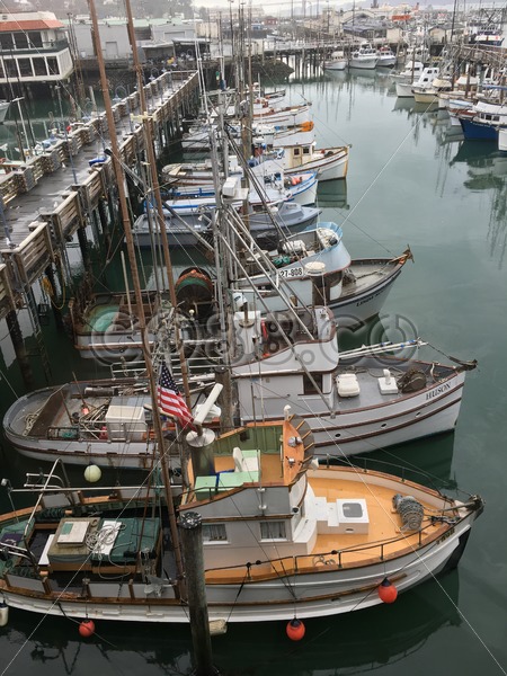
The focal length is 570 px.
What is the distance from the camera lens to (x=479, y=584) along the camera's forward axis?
13523 mm

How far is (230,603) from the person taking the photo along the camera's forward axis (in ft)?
40.0

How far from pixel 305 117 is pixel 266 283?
36651 mm

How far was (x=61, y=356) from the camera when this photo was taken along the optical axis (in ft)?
76.6

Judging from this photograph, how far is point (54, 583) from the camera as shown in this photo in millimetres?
12648

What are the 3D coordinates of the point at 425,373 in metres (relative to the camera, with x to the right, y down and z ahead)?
(5.49, 1.13, 18.11)

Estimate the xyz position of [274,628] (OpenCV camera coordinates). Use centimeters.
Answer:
(46, 643, 1255)

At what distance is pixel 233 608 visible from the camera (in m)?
12.3

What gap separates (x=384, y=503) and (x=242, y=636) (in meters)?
4.45

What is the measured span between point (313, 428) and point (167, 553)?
222 inches

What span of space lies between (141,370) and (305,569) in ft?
31.1

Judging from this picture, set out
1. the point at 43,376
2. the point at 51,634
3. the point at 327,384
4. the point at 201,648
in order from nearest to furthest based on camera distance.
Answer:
the point at 201,648 → the point at 51,634 → the point at 327,384 → the point at 43,376

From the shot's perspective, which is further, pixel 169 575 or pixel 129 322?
pixel 129 322

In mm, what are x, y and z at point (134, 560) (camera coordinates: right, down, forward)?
(-2615, 4895, 12469)

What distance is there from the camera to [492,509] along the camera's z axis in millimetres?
15445

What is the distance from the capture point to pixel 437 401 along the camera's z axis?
1700 cm

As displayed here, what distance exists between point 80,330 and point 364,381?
1107 centimetres

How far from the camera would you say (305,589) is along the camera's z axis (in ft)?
39.9

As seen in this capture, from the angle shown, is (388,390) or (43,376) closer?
(388,390)

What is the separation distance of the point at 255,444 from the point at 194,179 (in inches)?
1098

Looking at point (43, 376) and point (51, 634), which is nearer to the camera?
point (51, 634)

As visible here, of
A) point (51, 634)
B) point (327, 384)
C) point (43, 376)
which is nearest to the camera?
point (51, 634)

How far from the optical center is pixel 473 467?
17.1m
